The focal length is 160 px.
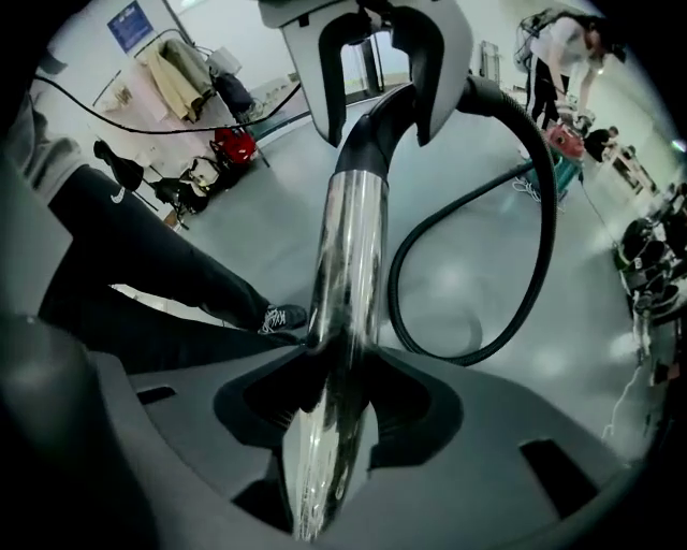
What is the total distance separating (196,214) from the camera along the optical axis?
1.368m

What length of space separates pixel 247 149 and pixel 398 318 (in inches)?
68.55

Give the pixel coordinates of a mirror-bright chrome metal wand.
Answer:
(349, 257)

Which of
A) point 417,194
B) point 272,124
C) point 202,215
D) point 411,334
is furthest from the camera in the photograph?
point 272,124

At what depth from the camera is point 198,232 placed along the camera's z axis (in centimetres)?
119.2

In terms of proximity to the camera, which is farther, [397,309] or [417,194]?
[417,194]

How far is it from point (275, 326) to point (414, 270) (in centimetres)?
58.4

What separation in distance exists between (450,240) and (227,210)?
159.3 cm

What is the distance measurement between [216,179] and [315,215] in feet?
4.037

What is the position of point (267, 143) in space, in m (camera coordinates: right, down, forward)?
(-0.894, -1.597, 1.650)

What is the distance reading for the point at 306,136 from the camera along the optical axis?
1441 mm

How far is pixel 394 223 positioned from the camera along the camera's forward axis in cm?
72.1

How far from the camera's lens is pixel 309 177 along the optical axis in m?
1.056

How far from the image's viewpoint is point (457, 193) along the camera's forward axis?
703 mm

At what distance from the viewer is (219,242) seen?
3.363ft

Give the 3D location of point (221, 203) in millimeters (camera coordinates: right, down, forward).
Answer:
(-1097, -621, 1269)

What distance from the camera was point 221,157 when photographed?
1.116 m
